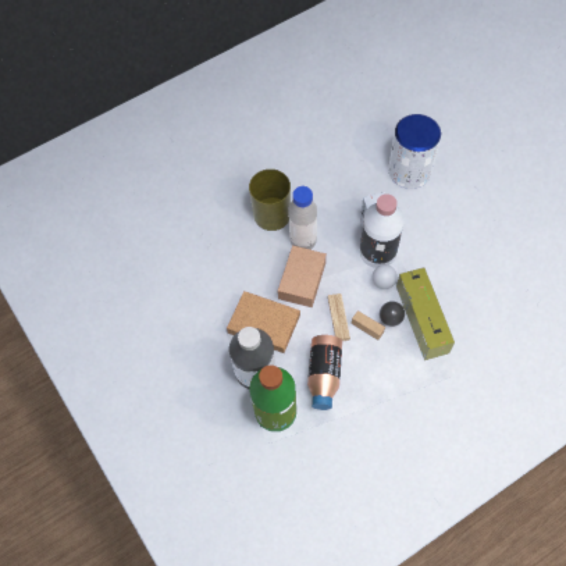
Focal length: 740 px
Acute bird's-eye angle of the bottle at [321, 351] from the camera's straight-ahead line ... 9 deg
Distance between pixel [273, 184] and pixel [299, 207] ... 0.125 m
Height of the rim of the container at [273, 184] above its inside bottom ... 0.078 m
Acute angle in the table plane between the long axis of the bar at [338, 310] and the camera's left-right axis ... 81 deg
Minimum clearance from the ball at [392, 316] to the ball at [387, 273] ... 0.025 m
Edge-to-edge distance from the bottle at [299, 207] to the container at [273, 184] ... 0.016 m
